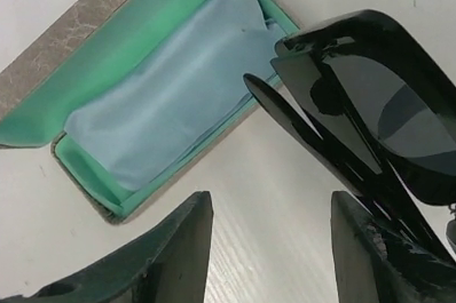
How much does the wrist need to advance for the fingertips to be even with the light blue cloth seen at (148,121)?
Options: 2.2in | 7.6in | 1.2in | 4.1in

4.1in

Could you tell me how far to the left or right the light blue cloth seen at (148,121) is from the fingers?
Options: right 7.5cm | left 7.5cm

left 7.5cm

